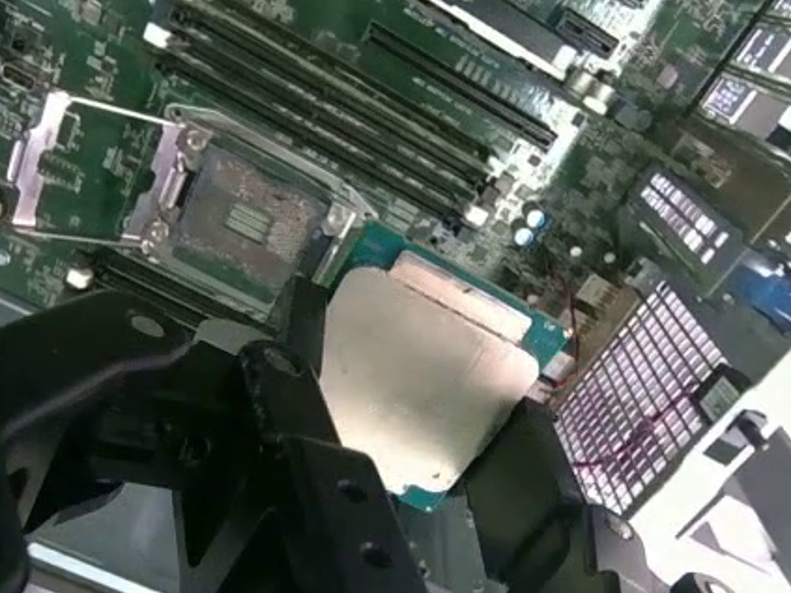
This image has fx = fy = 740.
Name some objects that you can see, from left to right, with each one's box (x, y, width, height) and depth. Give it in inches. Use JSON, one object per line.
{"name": "black RAM slot", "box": [95, 254, 159, 77], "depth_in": 14.4}
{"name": "black RAM slot", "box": [178, 24, 306, 171], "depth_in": 11.9}
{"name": "black RAM slot", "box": [367, 22, 188, 128], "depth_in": 12.0}
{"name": "black RAM slot", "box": [557, 7, 62, 51], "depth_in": 11.4}

